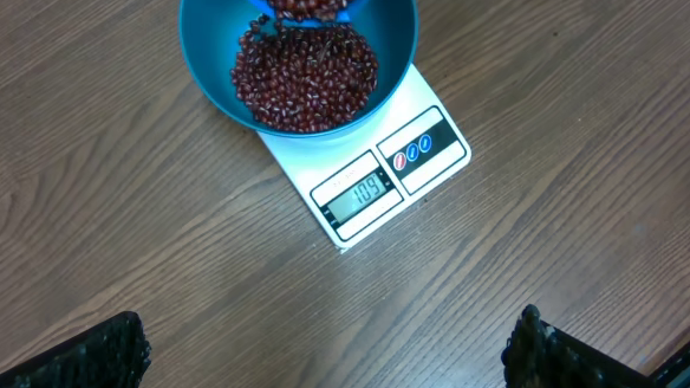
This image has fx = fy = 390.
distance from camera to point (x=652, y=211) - 0.381 m
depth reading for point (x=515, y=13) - 0.393 m
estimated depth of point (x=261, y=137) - 0.343 m
